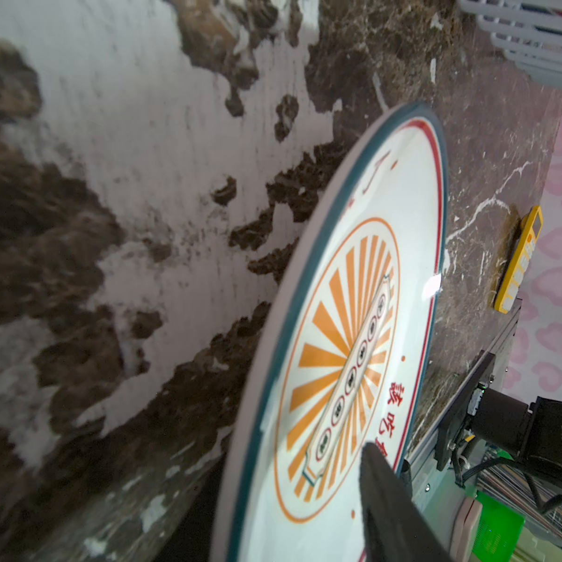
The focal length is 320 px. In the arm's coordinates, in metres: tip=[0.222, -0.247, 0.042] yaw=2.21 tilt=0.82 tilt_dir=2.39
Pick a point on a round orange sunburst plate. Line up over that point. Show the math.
Round orange sunburst plate: pixel (333, 379)
Where the gripper would land: (230, 405)
Gap right in the picture ≈ 0.039 m
Gap up in the picture ≈ 0.000 m
Picture right, in the arm's axes = (cos(yaw), sin(yaw)) = (cos(2.21), sin(2.21)) = (-0.597, 0.803)
Picture up, in the arm's axes = (-sin(yaw), cos(yaw)) = (-0.803, -0.597)
Move = gap right × picture right + gap up × picture up = 0.039 × (-0.597, 0.803) + 0.000 × (-0.803, -0.597) = (-0.023, 0.031) m
Target = tip + move = (0.222, -0.247) + (-0.023, 0.031) = (0.199, -0.216) m
Distance to move = √((-0.023)² + 0.031²) = 0.039 m
Lined up before the move (within 0.02 m)? 0.039 ≥ 0.02, so no
